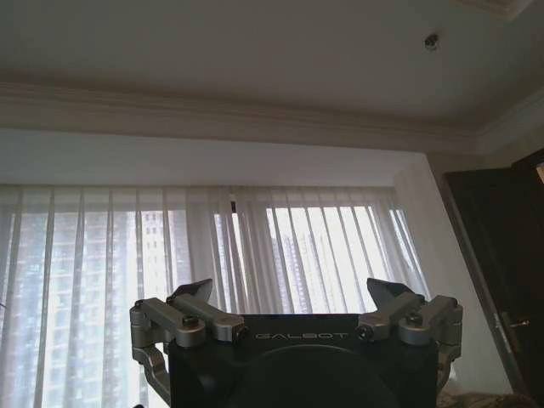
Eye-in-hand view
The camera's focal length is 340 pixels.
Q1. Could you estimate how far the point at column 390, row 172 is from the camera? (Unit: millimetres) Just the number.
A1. 2910

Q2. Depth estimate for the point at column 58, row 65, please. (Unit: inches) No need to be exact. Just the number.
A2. 63

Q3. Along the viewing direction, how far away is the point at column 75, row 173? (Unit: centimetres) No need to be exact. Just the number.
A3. 215

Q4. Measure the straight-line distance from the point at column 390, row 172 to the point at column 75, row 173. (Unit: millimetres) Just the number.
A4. 2420

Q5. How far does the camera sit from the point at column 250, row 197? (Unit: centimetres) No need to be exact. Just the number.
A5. 294

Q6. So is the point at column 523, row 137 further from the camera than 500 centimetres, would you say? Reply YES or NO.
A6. NO.

